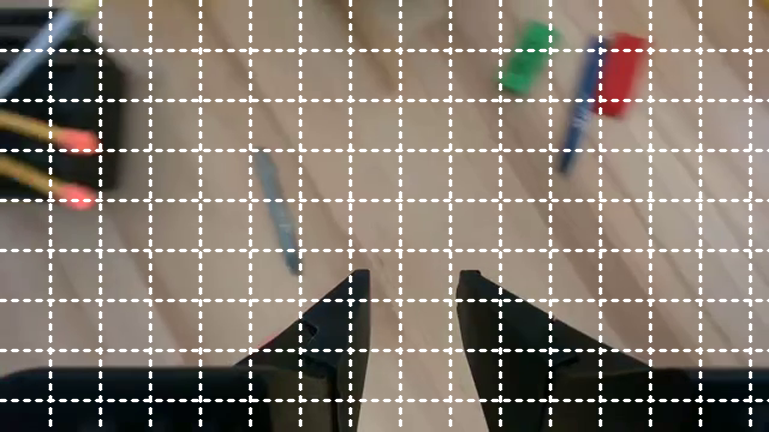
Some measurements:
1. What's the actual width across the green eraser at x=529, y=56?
It measures about 2.3 centimeters.
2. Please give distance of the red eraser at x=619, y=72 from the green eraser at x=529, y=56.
Straight line: 5.5 centimeters.
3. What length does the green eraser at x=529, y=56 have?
I'd put the green eraser at x=529, y=56 at 5.0 centimeters.
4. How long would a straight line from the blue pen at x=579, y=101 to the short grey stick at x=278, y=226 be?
I'd say 20.8 centimeters.
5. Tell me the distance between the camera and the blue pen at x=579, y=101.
It's about 24.1 centimeters away.
